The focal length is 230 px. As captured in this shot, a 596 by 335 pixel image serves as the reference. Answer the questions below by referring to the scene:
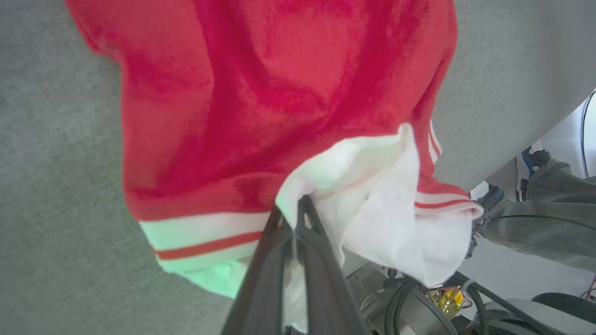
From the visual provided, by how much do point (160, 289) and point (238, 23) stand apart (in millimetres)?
145

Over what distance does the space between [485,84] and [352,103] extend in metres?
0.140

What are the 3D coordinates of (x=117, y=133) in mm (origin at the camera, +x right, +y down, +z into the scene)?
(-81, -13, 101)

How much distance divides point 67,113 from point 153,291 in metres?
0.098

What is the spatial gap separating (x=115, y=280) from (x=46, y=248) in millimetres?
34

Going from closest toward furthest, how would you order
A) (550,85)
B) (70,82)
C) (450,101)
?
(70,82), (450,101), (550,85)

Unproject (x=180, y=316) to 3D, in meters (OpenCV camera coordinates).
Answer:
(-0.070, 0.092, 0.132)

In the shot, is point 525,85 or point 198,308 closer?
point 198,308

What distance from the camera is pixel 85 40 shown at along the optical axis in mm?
91

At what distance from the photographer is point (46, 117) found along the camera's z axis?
92mm

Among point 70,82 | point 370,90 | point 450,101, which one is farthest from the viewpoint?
point 450,101

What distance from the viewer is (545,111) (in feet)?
0.779

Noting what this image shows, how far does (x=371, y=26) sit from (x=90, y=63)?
0.141 m

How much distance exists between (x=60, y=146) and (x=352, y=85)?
0.144 metres

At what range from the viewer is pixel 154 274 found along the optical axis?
0.120 meters

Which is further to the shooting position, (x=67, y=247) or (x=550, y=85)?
(x=550, y=85)

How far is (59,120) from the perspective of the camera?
9.3 centimetres

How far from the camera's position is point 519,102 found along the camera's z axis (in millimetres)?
211

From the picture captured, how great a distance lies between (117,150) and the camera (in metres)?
0.102

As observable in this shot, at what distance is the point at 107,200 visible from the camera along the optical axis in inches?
4.12

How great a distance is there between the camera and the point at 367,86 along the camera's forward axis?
12.9 cm

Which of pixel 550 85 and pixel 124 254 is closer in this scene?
pixel 124 254

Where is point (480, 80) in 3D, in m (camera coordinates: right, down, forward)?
(0.148, -0.066, 0.179)
